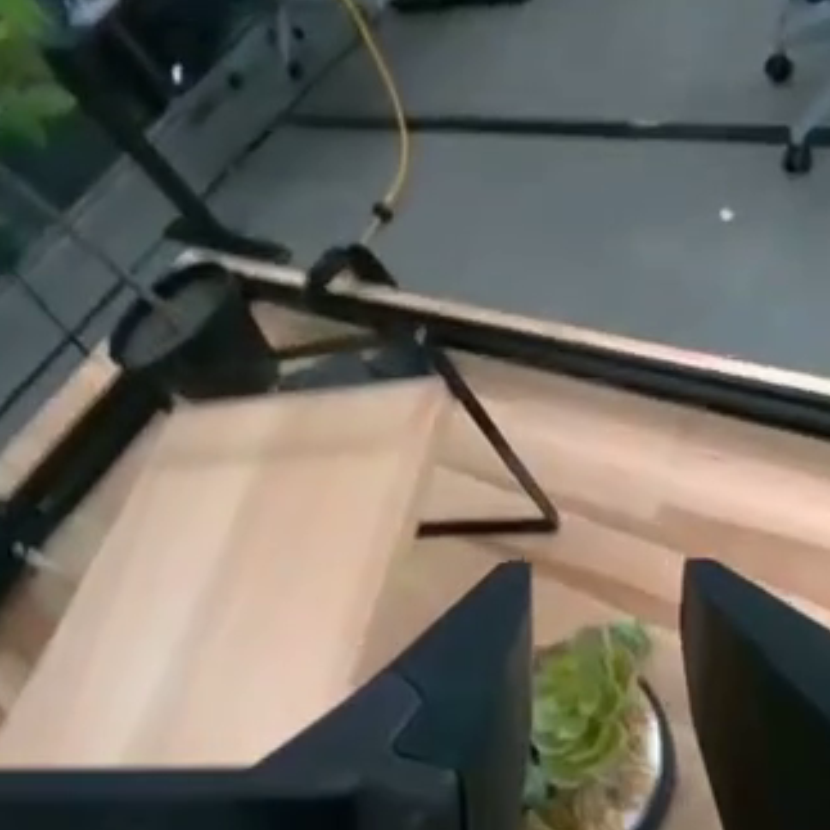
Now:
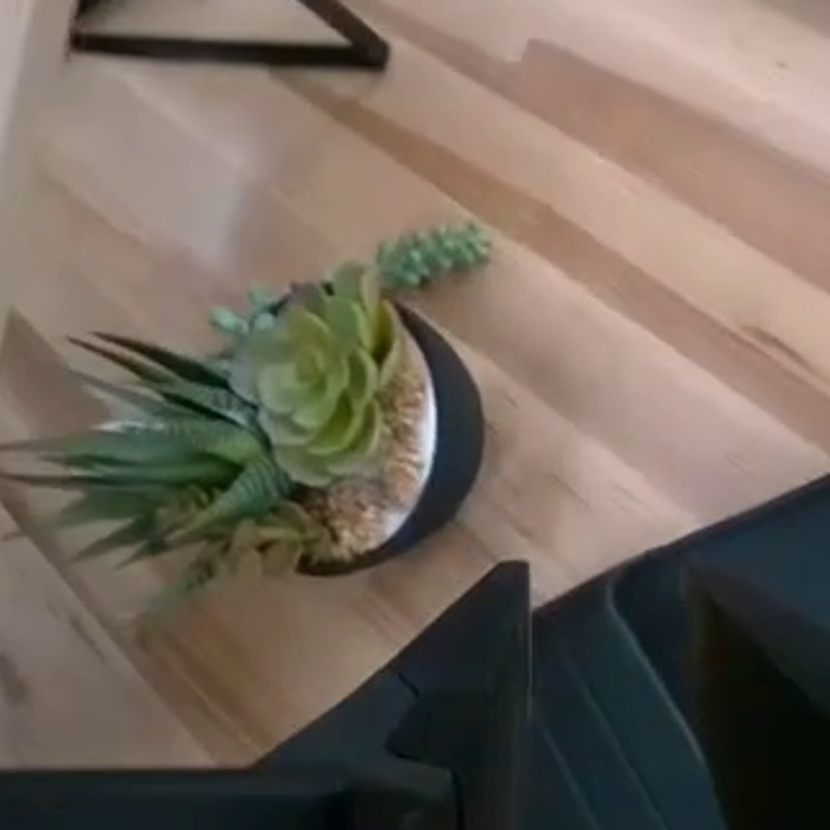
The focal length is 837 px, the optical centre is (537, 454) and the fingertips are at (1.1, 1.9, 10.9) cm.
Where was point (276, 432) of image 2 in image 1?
[542, 746]
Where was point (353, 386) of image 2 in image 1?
[601, 707]
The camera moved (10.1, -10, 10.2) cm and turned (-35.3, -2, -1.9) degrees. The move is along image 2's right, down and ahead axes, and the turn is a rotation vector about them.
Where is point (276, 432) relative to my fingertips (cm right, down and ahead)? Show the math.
Match in image 1: (542, 746)
Lens distortion: small
With the camera's turn undone = (542, 746) rotated by (35.3, 2, 1.9) degrees = (571, 213)
Disparity in x = 571 − 276 = 295 px
Pixels from centre = 571 − 537 = 34 px
Depth = (focal length × move right − pixels from centre × move ahead) ÷ disparity = (837 × 10.1 − 34 × 10.2) ÷ 295 = (8453.7 − 346.8) ÷ 295 = 8106.9 ÷ 295 = 27.5 cm
Right of the camera = (x − centre x) × depth ÷ focal length = (276 − 537) × 27.5 ÷ 837 = -8.6 cm
Down from the camera = (y − centre y) × depth ÷ focal length = (432 − 454) × 27.5 ÷ 837 = -0.7 cm
From the fingertips = (right, down, depth) − fingertips = (-8.6, -0.7, 27.5) − (1.1, 1.9, 10.9) = (-9.7, -2.6, 16.6) cm
Between the fingers? no
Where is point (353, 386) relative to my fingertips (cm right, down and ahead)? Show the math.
Match in image 1: (601, 707)
Lens distortion: small
With the camera's turn undone = (601, 707) rotated by (35.3, 2, 1.9) degrees = (632, 177)
Disparity in x = 632 − 353 = 279 px
Pixels from centre = 632 − 537 = 95 px
Depth = (focal length × move right − pixels from centre × move ahead) ÷ disparity = (837 × 10.1 − 95 × 10.2) ÷ 279 = (8453.7 − 969) ÷ 279 = 7484.7 ÷ 279 = 26.8 cm
Right of the camera = (x − centre x) × depth ÷ focal length = (353 − 537) × 26.8 ÷ 837 = -5.9 cm
Down from the camera = (y − centre y) × depth ÷ focal length = (386 − 454) × 26.8 ÷ 837 = -2.2 cm
From the fingertips = (right, down, depth) − fingertips = (-5.9, -2.2, 26.8) − (1.1, 1.9, 10.9) = (-7.0, -4.1, 15.9) cm
Between the fingers? no
